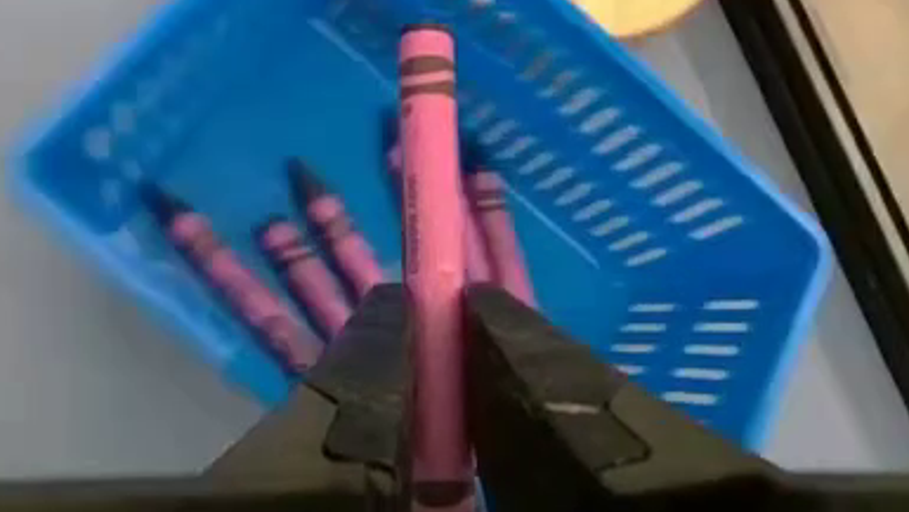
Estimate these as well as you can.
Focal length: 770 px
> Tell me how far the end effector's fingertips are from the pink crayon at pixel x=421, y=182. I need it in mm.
21 millimetres
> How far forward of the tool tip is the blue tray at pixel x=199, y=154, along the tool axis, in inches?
3.5 inches
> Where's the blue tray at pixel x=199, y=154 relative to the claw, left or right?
left
